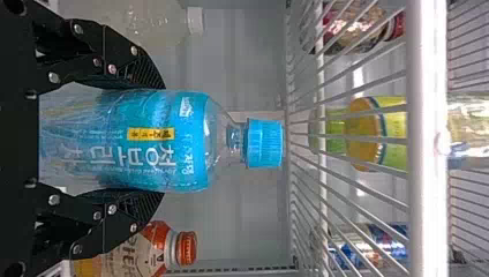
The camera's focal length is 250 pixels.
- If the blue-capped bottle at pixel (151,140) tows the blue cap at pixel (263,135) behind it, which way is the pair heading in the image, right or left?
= left
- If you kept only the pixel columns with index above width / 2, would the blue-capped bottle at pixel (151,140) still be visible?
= no
